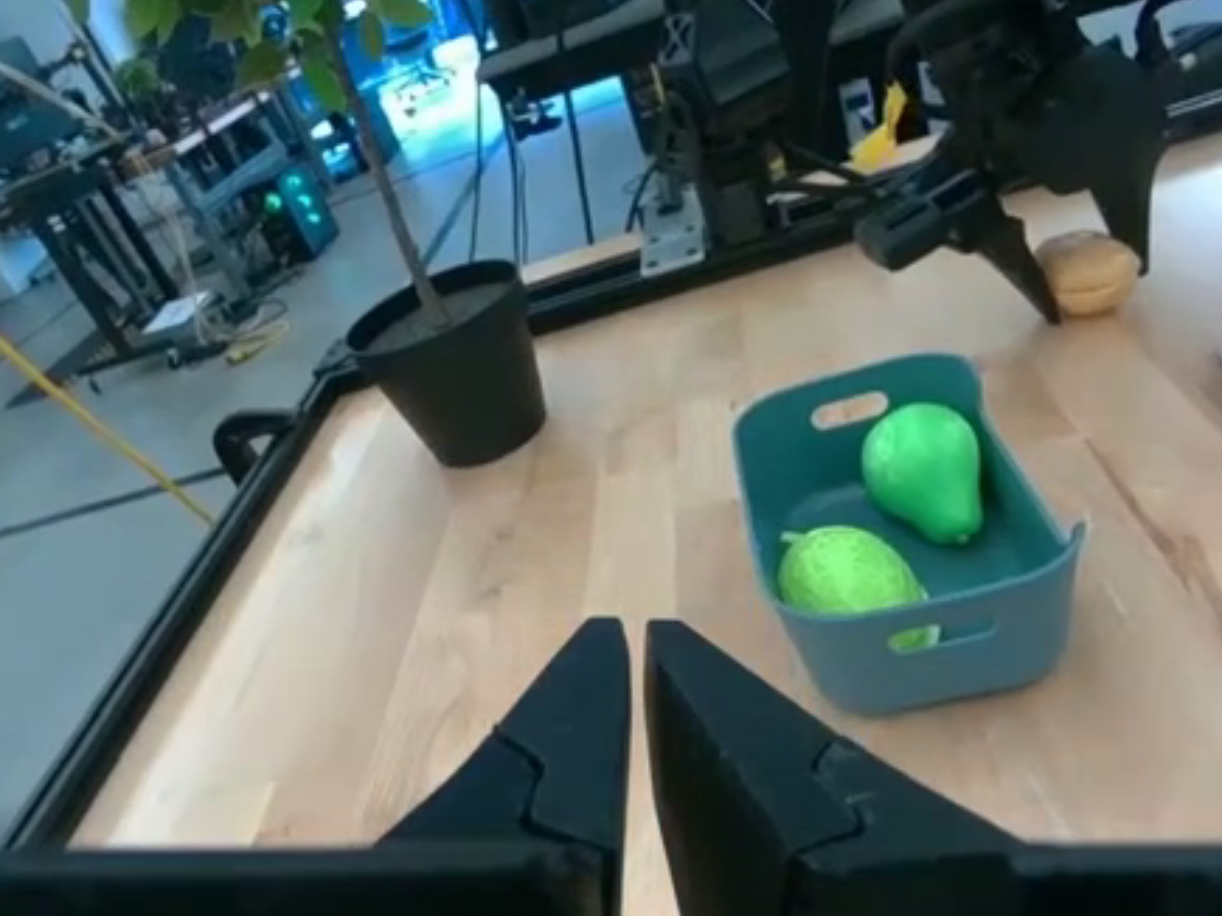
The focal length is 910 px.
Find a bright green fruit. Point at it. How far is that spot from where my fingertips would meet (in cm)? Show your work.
Where the fingertips would meet: pixel (641, 668), depth ≈ 11.0 cm
Bright green fruit: pixel (922, 453), depth ≈ 36.9 cm
Forward = object depth − fingertip depth = 36.9 − 11.0 = 25.9 cm
Right of the fingertips ≈ 13.9 cm
Down from the fingertips ≈ -4.2 cm
Total distance = √(forward² + right² + down²) = √(25.9² + 13.9² + (-4.2)²) = 29.7 cm
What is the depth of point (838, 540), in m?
0.337
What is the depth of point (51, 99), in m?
3.823
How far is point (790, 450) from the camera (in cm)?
41.9
